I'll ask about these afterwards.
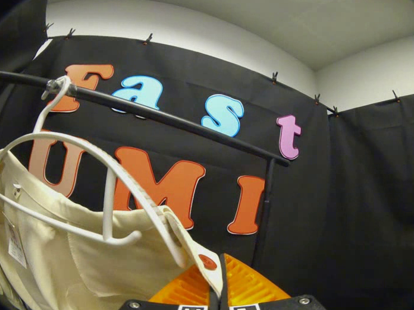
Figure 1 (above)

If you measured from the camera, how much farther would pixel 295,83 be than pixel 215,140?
Approximately 167.3 cm.
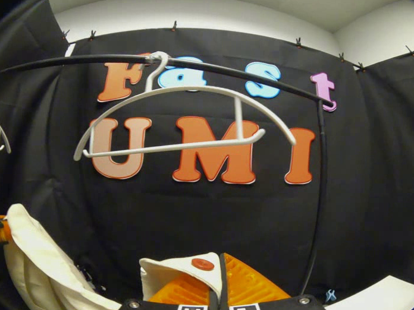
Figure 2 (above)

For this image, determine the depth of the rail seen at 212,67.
Approximately 32.8 cm.
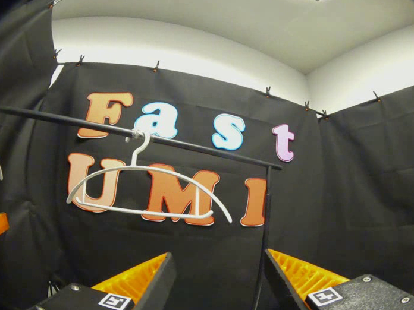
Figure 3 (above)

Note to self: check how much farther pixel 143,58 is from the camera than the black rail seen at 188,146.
Approximately 120.2 cm.
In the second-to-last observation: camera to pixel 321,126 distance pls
Approximately 43.8 cm.
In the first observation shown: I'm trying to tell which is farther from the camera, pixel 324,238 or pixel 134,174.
Pixel 324,238.
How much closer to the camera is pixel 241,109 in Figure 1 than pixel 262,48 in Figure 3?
122.8 cm.
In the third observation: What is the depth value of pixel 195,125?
Approximately 110.9 cm.
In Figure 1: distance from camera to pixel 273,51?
Approximately 200.5 cm.
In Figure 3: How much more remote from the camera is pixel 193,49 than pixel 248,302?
Approximately 109.2 cm.
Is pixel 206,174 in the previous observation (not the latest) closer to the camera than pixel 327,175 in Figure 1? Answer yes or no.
Yes.
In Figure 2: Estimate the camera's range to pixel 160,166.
Approximately 87.7 cm.
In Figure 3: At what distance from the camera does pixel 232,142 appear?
Approximately 113.8 cm.
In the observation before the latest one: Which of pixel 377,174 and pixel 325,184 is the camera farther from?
Pixel 377,174.
